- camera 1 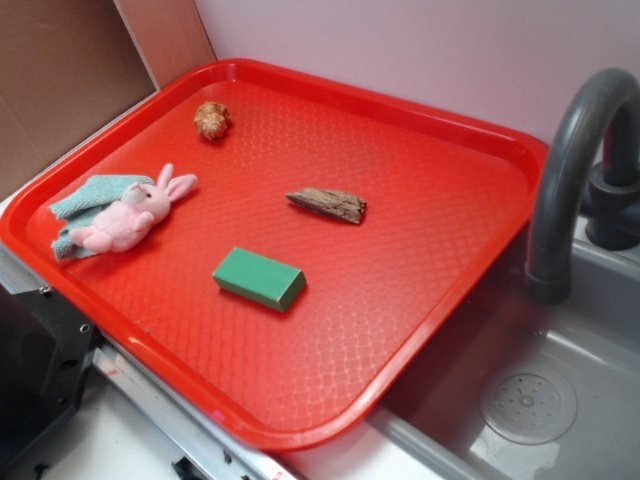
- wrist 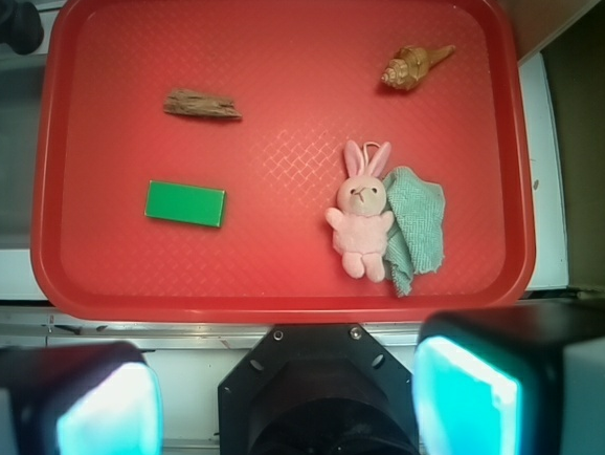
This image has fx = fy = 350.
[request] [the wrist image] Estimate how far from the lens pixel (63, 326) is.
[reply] About 0.272 m.
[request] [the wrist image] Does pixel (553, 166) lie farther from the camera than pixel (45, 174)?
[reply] Yes.
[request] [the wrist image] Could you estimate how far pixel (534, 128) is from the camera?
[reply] About 0.318 m.
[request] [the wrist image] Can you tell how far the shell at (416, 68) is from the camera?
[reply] About 0.277 m.
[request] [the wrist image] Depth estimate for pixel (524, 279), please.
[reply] About 0.276 m.
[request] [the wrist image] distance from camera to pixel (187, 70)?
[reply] About 0.290 m.
